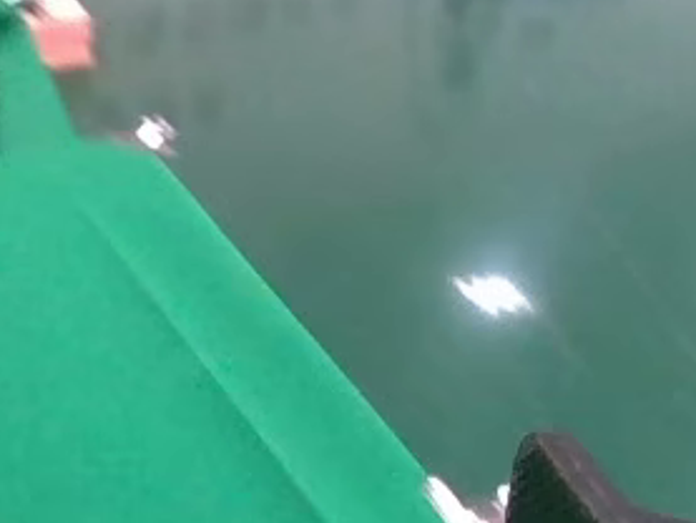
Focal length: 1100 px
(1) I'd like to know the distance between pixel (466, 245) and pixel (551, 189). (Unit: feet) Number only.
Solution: 0.8
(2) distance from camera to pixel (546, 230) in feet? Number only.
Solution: 6.9
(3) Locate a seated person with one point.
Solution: Not in view
